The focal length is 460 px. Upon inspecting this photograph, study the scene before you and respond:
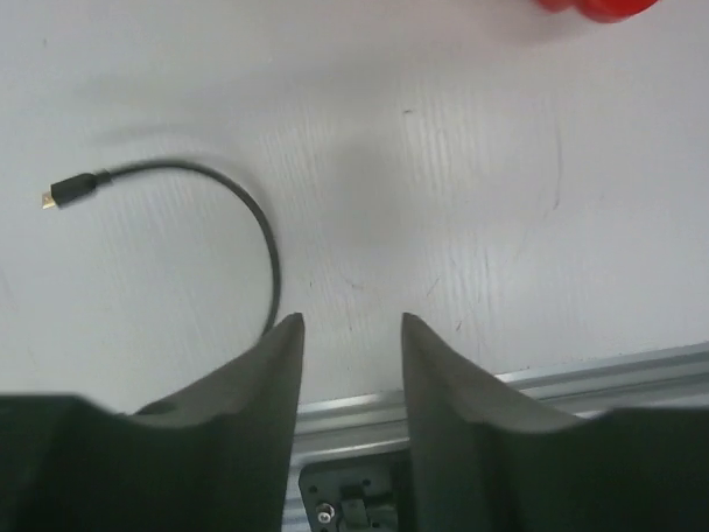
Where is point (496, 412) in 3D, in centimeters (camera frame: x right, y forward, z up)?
(2.2, 7.1, -2.3)

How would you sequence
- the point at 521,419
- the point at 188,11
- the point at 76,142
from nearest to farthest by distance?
1. the point at 521,419
2. the point at 188,11
3. the point at 76,142

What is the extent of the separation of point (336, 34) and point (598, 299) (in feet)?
0.76

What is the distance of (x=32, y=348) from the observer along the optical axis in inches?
12.45

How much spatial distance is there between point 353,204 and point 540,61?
0.438 ft

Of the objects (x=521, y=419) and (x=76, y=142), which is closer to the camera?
(x=521, y=419)

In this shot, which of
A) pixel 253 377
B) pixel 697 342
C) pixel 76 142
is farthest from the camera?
pixel 697 342

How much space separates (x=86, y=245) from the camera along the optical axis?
0.29 m

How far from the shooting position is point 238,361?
100mm

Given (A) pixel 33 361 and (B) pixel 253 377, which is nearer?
(B) pixel 253 377

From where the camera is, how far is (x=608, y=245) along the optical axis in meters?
0.29

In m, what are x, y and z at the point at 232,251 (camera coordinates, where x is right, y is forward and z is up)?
(-0.078, 0.292, 0.009)

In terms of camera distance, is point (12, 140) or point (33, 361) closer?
point (12, 140)

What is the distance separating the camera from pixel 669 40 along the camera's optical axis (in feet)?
0.83

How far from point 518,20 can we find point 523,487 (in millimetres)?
265

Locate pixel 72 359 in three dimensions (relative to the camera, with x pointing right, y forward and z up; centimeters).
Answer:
(-19.9, 31.8, -6.6)

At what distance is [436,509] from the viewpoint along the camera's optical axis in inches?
3.97

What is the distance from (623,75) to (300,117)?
18.6cm

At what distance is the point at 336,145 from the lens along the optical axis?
0.894 ft

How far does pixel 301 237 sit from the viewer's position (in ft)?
0.95

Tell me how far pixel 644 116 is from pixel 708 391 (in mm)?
201

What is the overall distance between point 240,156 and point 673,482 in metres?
0.27

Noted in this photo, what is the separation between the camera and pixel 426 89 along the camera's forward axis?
26.3 cm
